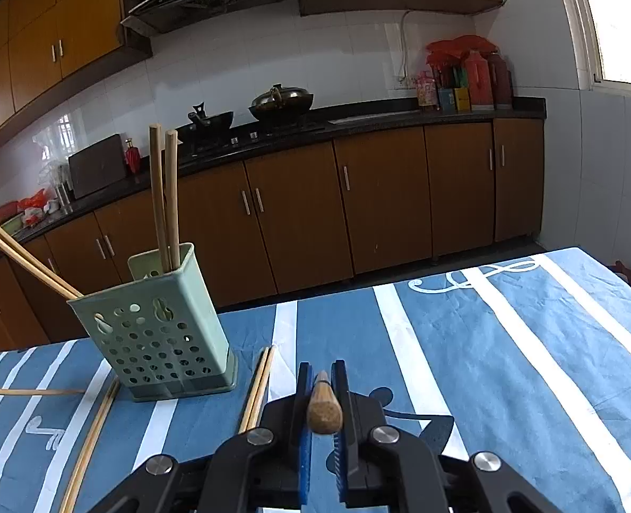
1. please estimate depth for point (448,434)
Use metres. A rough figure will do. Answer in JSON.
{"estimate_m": 0.2}
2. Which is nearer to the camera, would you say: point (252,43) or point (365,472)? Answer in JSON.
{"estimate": "point (365,472)"}
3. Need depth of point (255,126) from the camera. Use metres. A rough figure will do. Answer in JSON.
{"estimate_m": 1.7}
